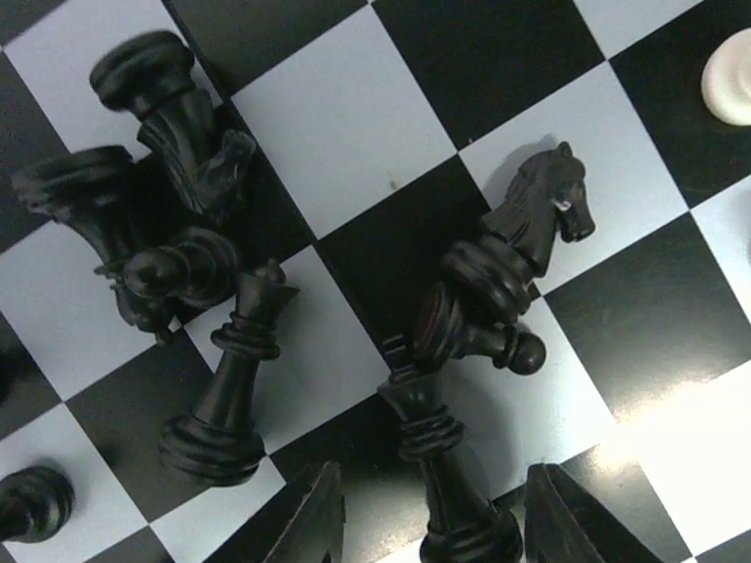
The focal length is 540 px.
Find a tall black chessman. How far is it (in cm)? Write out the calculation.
Pixel: (213, 443)
Edges: (194, 480), (292, 286)
Apparent span = √((292 − 194)² + (480 − 286)²) = 217 px
Real span ≈ 3.7 cm
Depth = focal length × real span ÷ apparent span = 540 × 3.7 ÷ 217 = 9.2 cm
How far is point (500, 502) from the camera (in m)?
0.109
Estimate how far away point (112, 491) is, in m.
0.113
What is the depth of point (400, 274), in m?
0.103
